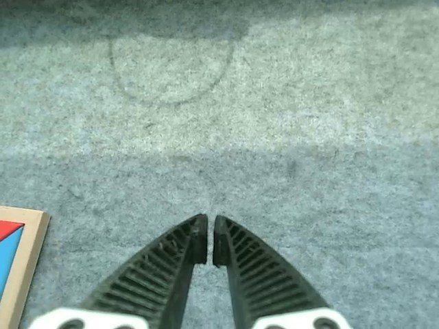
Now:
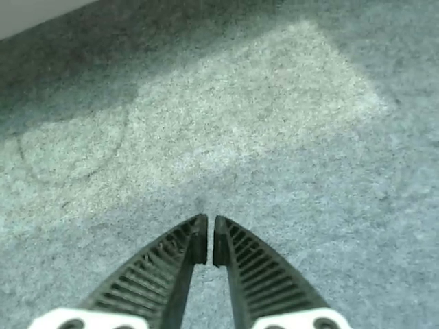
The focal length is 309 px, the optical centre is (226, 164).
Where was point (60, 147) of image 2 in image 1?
[154, 65]
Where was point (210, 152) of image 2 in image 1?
[314, 118]
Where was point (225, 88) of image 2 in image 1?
[346, 54]
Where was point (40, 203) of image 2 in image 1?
[123, 116]
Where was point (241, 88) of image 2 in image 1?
[364, 59]
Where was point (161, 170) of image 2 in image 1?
[258, 121]
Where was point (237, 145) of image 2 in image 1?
[346, 119]
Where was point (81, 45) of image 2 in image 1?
out of view
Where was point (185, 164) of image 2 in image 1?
[285, 122]
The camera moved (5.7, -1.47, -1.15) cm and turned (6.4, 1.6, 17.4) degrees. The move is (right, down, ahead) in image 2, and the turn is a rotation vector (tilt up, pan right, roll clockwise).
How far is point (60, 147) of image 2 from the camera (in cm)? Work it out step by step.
In image 1: (154, 65)
Lens distortion: small
Without the rotation = (154, 65) rotated by (-6.4, -1.6, -17.4) degrees = (126, 127)
Shift in x = 126 - 60 = 66 px
Pixels from centre = 126 - 226 = -100 px
Depth = (focal length * move right - pixels from centre * move ahead) / shift = (309 * 5.7 - (-100) * (-1.15)) / 66 = (1761.3 - 115) / 66 = 1646.3 / 66 = 24.9 cm
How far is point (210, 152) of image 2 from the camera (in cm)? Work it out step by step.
In image 1: (314, 118)
Lens distortion: small
Without the rotation = (314, 118) rotated by (-6.4, -1.6, -17.4) degrees = (291, 130)
Shift in x = 291 - 210 = 81 px
Pixels from centre = 291 - 226 = 65 px
Depth = (focal length * move right - pixels from centre * move ahead) / shift = (309 * 5.7 - 65 * (-1.15)) / 81 = (1761.3 - (-74.75)) / 81 = 1836.05 / 81 = 22.7 cm
